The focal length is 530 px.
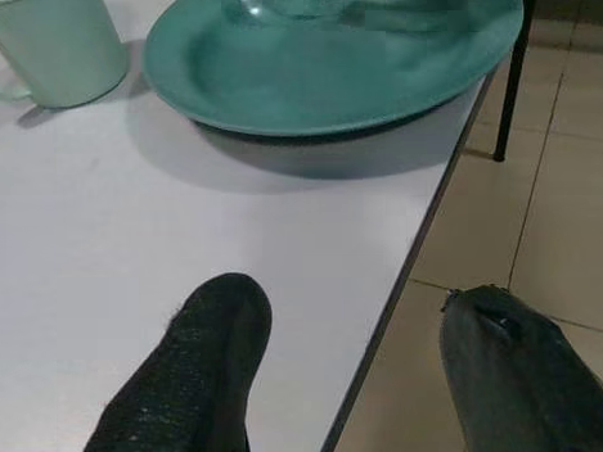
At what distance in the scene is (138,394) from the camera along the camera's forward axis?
62mm

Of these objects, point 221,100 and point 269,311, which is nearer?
point 269,311

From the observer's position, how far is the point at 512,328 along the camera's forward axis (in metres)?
0.074

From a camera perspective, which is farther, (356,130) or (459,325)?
(356,130)

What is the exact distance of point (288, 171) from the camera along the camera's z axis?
280mm

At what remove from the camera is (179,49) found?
350mm

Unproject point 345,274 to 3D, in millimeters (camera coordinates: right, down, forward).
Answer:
(20, 22, 231)

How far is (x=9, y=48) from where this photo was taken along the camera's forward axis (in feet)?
1.088

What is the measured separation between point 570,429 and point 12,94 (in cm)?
38.8

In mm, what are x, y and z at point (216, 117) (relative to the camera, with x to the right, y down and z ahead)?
(-45, -58, 287)

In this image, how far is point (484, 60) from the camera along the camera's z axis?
0.937 feet

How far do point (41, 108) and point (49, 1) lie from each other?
8.0 centimetres

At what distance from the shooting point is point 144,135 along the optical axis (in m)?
0.325

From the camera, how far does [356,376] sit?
20.4cm

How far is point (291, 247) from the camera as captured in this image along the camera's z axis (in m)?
0.246

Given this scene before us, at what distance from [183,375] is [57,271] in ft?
0.744

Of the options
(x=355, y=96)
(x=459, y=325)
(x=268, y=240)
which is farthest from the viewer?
(x=355, y=96)

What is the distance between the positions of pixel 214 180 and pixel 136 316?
0.284ft

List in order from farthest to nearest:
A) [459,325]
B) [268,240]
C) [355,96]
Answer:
[355,96] → [268,240] → [459,325]

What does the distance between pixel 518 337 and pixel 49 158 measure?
320 millimetres

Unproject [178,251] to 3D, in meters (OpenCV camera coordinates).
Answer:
(-0.060, 0.013, 0.258)

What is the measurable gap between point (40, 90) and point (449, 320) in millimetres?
344
